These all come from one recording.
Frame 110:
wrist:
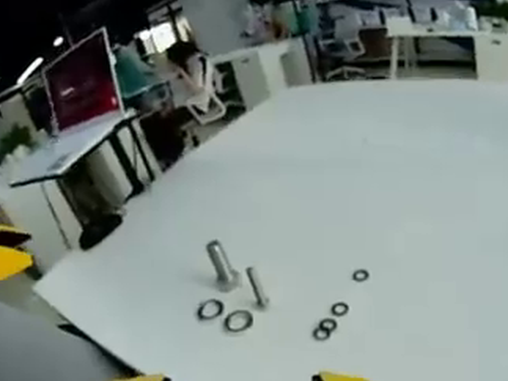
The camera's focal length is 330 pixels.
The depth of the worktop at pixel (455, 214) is 41.5 centimetres.
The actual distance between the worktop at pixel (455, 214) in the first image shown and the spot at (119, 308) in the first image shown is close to 50.8 centimetres.
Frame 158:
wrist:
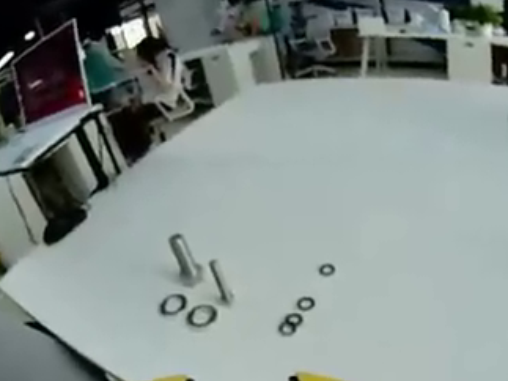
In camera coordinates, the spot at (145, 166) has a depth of 82.4 centimetres.
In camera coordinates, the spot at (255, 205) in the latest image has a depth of 53.5 centimetres.
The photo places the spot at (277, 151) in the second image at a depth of 70.8 centimetres.
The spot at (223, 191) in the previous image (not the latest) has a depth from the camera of 67.0 centimetres.
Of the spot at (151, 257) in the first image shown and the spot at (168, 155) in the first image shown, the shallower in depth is the spot at (151, 257) in the first image shown.
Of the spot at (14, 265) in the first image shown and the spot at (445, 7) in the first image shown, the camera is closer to the spot at (14, 265) in the first image shown.
